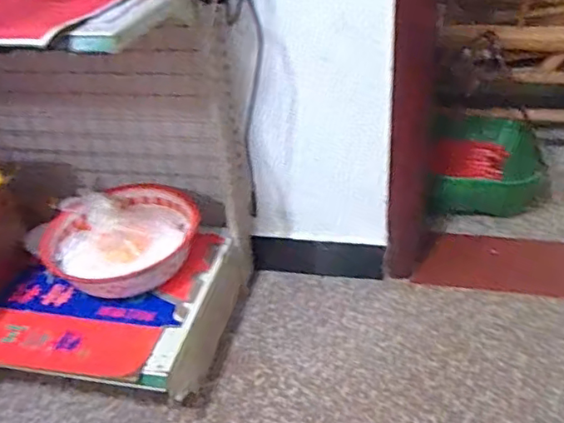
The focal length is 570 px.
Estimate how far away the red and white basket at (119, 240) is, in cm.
132.1
